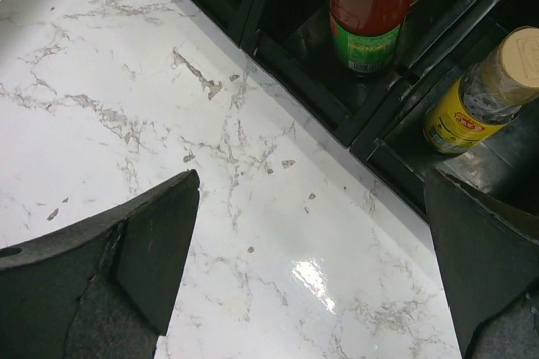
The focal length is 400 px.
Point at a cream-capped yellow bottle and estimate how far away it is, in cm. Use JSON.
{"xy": [528, 63], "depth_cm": 16.7}
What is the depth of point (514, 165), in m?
0.31
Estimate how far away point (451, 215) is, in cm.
12.1
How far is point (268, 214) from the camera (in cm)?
31.9
